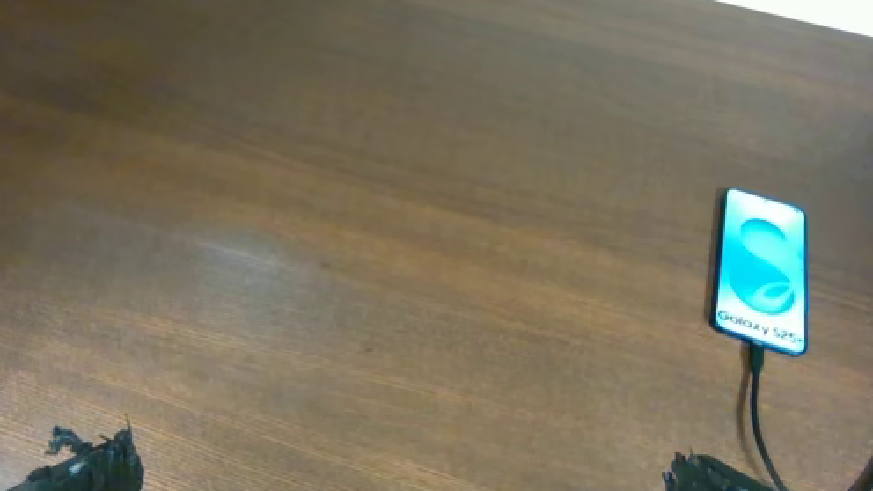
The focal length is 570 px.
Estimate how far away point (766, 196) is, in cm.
55.3
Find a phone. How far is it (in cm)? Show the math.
Pixel: (761, 259)
Edges: (718, 267), (807, 276)
Apparent size = sqrt((807 - 718)^2 + (276 - 267)^2) = 89 px
Physical size ≈ 8.0 cm
Distance = focal length * physical size / apparent size = 570 * 8.0 / 89 = 51.2 cm
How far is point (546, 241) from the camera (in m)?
0.500
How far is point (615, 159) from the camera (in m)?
0.559
